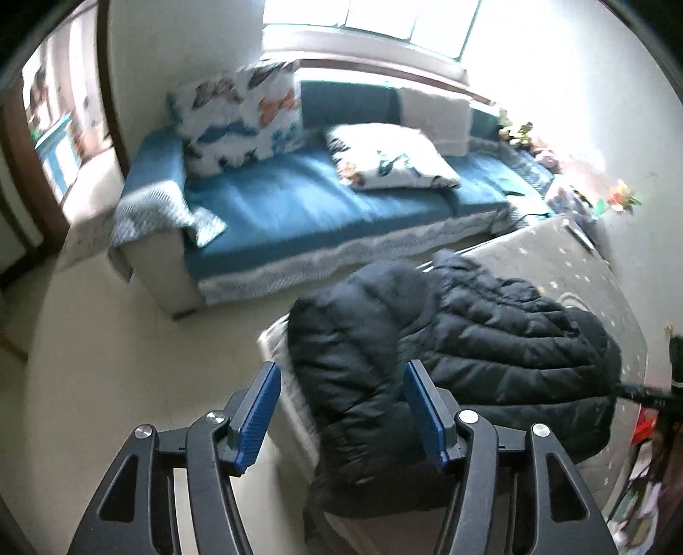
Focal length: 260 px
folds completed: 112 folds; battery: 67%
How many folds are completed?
112 folds
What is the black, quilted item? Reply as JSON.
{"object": "puffer jacket"}
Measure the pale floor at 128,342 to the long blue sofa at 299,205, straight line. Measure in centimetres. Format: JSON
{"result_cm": 110.6}
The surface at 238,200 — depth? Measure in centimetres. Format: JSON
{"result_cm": 108.3}
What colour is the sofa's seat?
The sofa's seat is blue.
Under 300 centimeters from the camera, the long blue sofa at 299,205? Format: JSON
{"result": true}
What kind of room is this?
A living room
